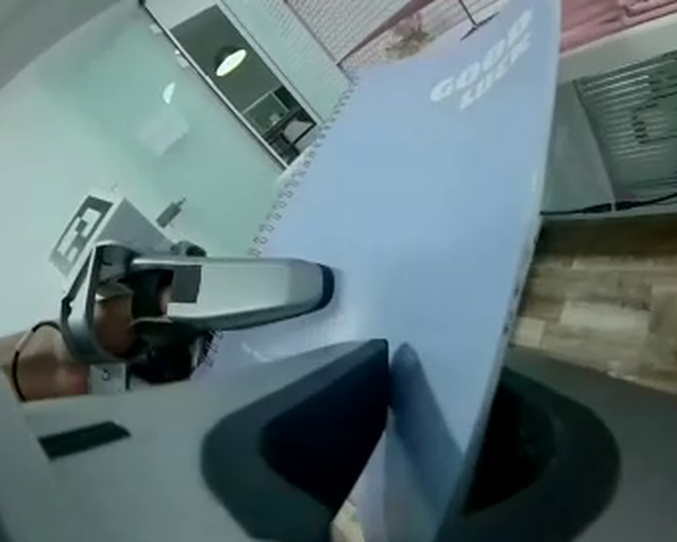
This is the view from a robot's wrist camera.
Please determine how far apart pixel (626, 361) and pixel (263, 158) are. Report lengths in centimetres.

About 226.6 centimeters apart.

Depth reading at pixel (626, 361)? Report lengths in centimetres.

The depth is 54.0 centimeters.

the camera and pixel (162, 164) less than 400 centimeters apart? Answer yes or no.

Yes

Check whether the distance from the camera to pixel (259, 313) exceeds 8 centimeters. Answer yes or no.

Yes

